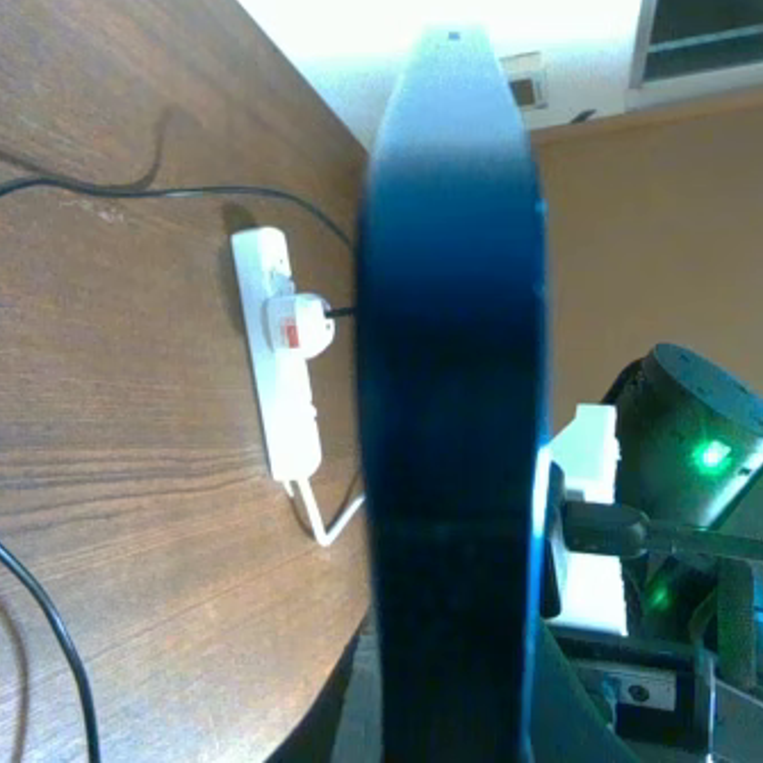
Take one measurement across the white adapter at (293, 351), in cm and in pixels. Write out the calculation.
Real span: about 29.2 cm
Edges: (273, 228), (325, 544)
Apparent span = sqrt((325 - 273)^2 + (544 - 228)^2) = 320 px
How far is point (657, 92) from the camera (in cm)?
97.4
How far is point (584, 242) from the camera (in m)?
1.00
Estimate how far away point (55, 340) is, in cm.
37.3
